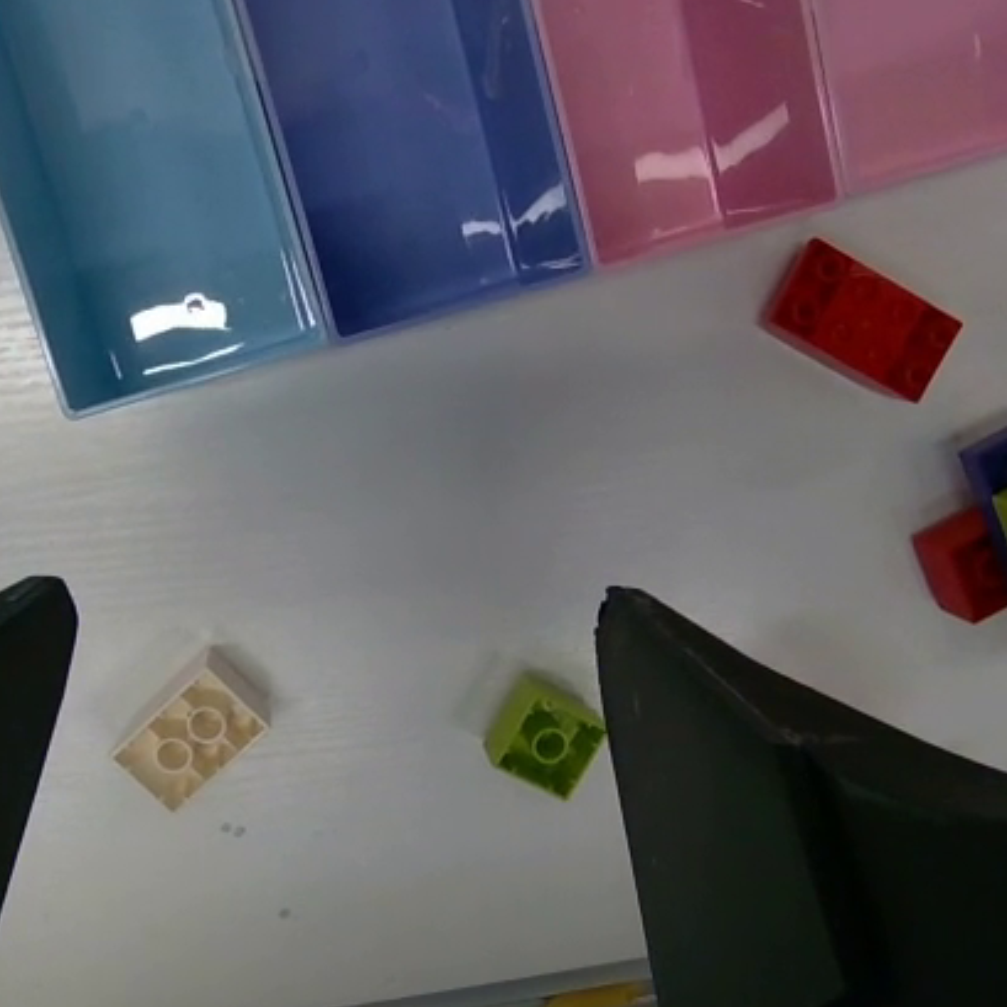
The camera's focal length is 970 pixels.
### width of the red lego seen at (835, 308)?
approximately 3.5 centimeters

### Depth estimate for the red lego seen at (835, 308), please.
approximately 32.8 centimeters

